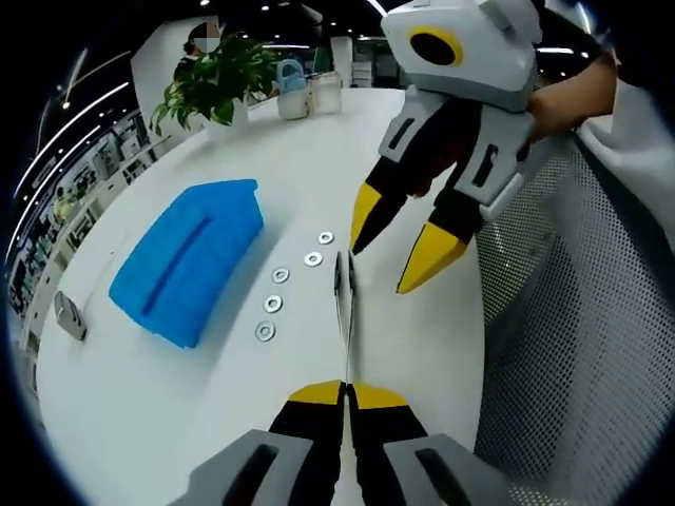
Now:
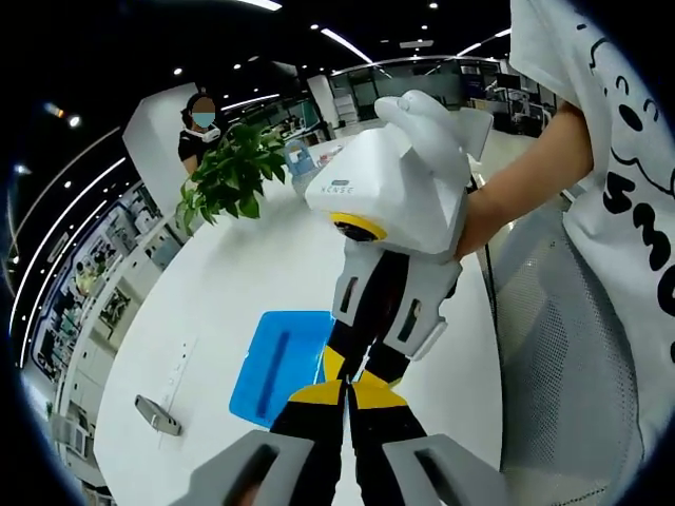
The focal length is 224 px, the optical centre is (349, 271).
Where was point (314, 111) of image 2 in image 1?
[327, 60]
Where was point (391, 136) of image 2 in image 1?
moved
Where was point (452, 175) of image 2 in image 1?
moved
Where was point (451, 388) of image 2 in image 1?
[404, 324]
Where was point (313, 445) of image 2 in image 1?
on the gripper
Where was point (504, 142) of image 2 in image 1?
hidden
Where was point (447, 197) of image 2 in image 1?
moved
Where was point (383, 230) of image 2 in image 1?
moved
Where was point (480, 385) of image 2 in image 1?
[451, 330]
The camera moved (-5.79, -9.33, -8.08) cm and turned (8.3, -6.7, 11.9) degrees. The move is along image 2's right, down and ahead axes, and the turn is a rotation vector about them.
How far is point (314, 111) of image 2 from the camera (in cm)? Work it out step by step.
Match in image 1: (327, 60)
Lens distortion: too large to triangulate
Estimated depth ≈ 153.6 cm
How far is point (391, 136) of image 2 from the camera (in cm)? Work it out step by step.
Match in image 1: it moved, so can't triangulate
Estimated depth ≈ 8.9 cm
